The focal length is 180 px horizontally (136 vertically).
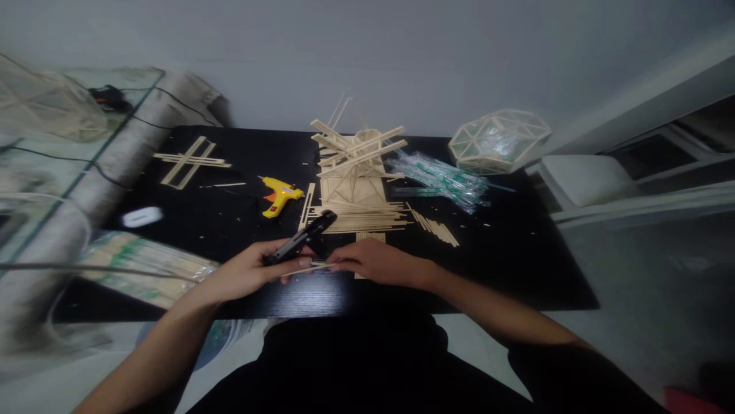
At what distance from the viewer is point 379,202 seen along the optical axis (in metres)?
0.430

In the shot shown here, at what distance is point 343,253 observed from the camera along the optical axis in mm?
270

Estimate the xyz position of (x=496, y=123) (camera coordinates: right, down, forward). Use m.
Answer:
(0.279, -0.222, 0.371)

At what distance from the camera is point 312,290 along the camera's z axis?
515 mm

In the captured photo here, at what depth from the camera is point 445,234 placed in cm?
41.0

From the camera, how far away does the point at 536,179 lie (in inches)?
50.94

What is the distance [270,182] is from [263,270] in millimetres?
288

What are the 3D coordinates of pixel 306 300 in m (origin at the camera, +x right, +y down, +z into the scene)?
(-0.143, 0.343, 0.502)

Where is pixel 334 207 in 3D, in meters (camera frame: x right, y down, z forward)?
(-0.054, 0.004, 0.415)

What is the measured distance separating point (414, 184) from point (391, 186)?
0.206 ft

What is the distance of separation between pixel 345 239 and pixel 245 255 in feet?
0.659

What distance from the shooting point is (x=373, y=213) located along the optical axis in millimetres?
410

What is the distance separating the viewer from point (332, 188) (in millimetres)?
443

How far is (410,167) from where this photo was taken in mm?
470

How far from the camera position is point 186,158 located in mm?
421
